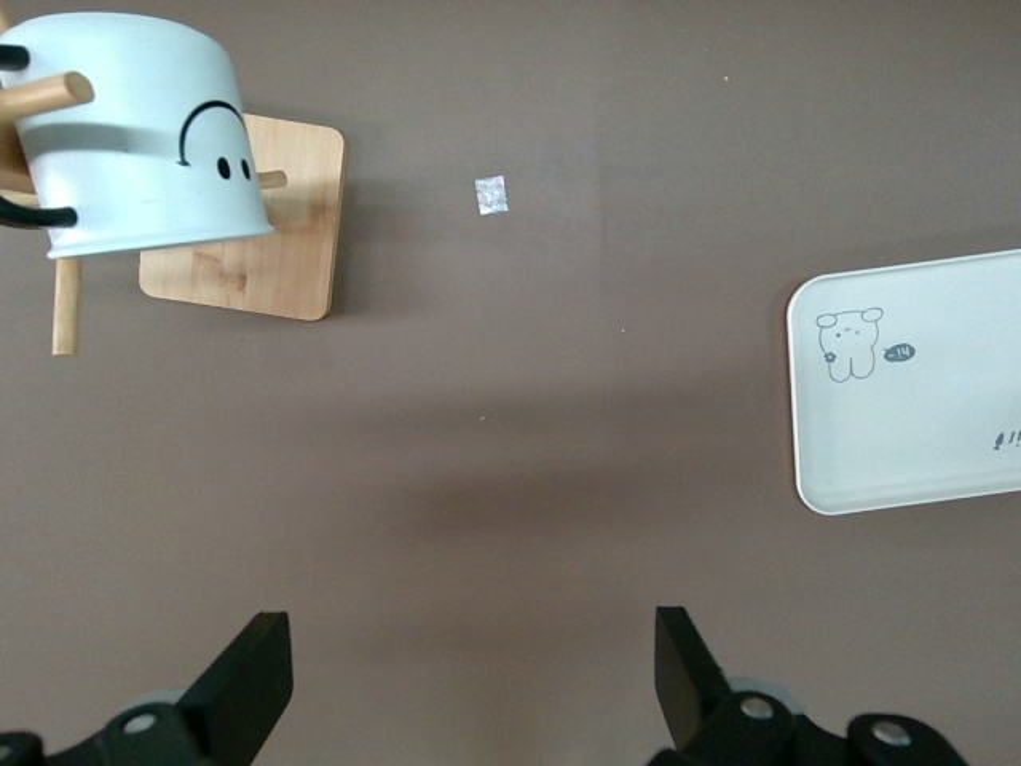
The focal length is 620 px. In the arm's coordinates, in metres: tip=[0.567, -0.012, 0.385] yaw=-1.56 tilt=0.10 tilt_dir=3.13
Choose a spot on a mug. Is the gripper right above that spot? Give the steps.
Mug: at (145, 134)
Spot straight below the gripper: (504, 377)
Error right in the picture ≈ -0.133 m
Error up in the picture ≈ 0.148 m
Picture right, in the arm's axes = (cos(yaw), sin(yaw)) = (cos(-1.56), sin(-1.56)) = (0.011, -1.000)
Picture up, in the arm's axes = (-sin(yaw), cos(yaw)) = (1.000, 0.011)
Move = error right × picture right + error up × picture up = -0.133 × (0.011, -1.000) + 0.148 × (1.000, 0.011) = (0.147, 0.135) m
New position = tip + move = (0.567, -0.012) + (0.147, 0.135) = (0.714, 0.123) m
Distance to move = √(0.147² + 0.135²) = 0.200 m
Lined up (within 0.02 m)? 0.200 ≥ 0.02, so no
